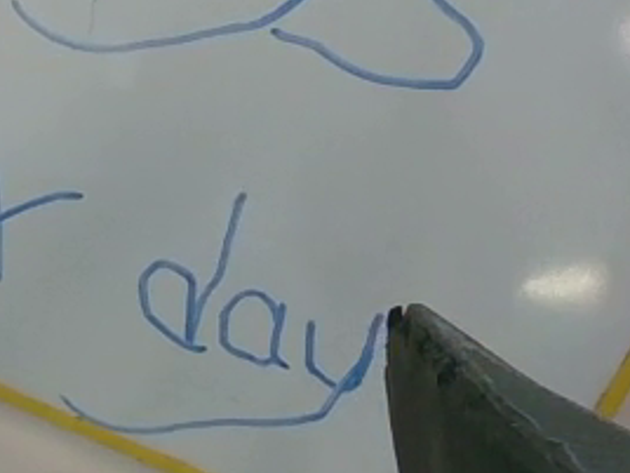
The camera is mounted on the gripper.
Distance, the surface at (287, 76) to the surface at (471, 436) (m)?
0.197 m
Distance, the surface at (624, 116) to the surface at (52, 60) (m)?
0.164 m
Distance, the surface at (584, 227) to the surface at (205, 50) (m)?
0.120 m
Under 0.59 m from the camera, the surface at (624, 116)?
yes
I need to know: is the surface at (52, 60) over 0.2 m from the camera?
yes
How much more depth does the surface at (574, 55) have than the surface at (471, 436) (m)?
0.176 m
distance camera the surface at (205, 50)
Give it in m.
0.293 m
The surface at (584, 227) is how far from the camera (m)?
0.303 m
